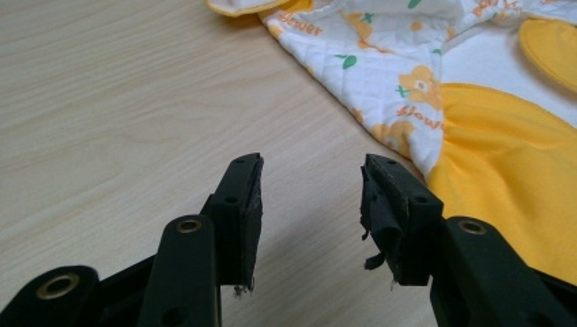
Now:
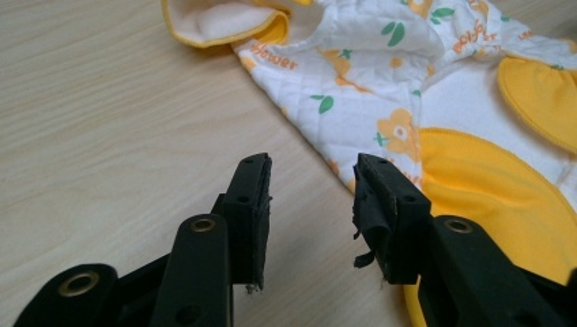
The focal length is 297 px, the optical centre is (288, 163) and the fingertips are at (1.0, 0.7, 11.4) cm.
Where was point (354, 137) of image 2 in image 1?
[377, 89]
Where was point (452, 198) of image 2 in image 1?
[474, 139]
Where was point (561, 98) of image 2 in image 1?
out of view
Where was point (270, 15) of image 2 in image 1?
out of view
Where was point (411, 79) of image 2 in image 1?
[432, 41]
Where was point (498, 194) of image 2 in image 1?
[521, 137]
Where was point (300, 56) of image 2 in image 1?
[324, 22]
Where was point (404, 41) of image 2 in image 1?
[423, 2]
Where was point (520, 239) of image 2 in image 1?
[543, 173]
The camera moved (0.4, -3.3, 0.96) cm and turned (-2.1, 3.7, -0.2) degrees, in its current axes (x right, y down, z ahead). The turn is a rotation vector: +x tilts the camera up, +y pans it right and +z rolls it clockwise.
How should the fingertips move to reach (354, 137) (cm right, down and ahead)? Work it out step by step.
In image 1: (377, 89)
Lens distortion: small
Without the rotation = (377, 89) rotated by (2.1, -3.7, 0.2) degrees = (357, 79)
Shift in y = 79 - 137 = -58 px
Pixels from centre = 79 - 163 = -84 px
Depth = (focal length * move down - pixels from centre * move ahead) / shift = (297 * (-3.3) - (-84) * 0.96) / (-58) = (-980.1 - (-80.64)) / (-58) = -899.46 / (-58) = 15.5 cm
Right of the camera = (x - centre x) * depth / focal length = (354 - 288) * 15.5 / 297 = 3.4 cm
Down from the camera = (y - centre y) * depth / focal length = (137 - 163) * 15.5 / 297 = -1.4 cm
From the fingertips = (right, down, depth) - fingertips = (3.4, -1.4, 15.5) - (1.0, 0.7, 11.4) = (2.4, -2.1, 4.1) cm
Between the fingers? no
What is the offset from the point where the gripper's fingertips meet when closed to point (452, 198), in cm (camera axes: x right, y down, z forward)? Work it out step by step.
In image 1: (474, 139)
Lens distortion: small
Without the rotation = (474, 139) rotated by (2.1, -3.7, 0.2) degrees = (449, 130)
Shift in y = 130 - 198 = -68 px
Pixels from centre = 130 - 163 = -33 px
Depth = (focal length * move down - pixels from centre * move ahead) / shift = (297 * (-3.3) - (-33) * 0.96) / (-68) = (-980.1 - (-31.68)) / (-68) = -948.42 / (-68) = 13.9 cm
Right of the camera = (x - centre x) * depth / focal length = (452 - 288) * 13.9 / 297 = 7.7 cm
Down from the camera = (y - centre y) * depth / focal length = (198 - 163) * 13.9 / 297 = 1.6 cm
From the fingertips = (right, down, depth) - fingertips = (7.7, 1.6, 13.9) - (1.0, 0.7, 11.4) = (6.7, 0.9, 2.5) cm
Between the fingers? no
